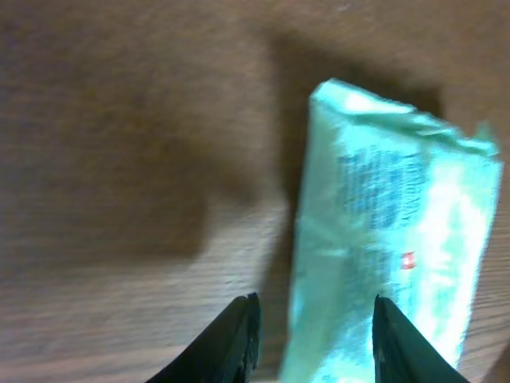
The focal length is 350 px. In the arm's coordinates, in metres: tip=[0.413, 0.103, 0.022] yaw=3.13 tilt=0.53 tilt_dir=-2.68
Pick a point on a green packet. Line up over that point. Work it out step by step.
Green packet: at (401, 190)
Spot straight below the gripper: (268, 276)
Error right in the picture ≈ 0.030 m
Error up in the picture ≈ 0.033 m
Picture right, in the arm's axes = (cos(yaw), sin(yaw)) = (cos(3.13), sin(3.13)) = (-1.000, 0.012)
Picture up, in the arm's axes = (-sin(yaw), cos(yaw)) = (-0.012, -1.000)
Move = error right · picture right + error up · picture up = 0.030 · (-1.000, 0.012) + 0.033 · (-0.012, -1.000) = (-0.030, -0.033) m
Target = tip + move = (0.413, 0.103) + (-0.030, -0.033) = (0.383, 0.070) m
Length of the move = √((-0.030)² + (-0.033)²) = 0.045 m
Lined up to begin with (within 0.02 m)? 0.045 ≥ 0.02, so no
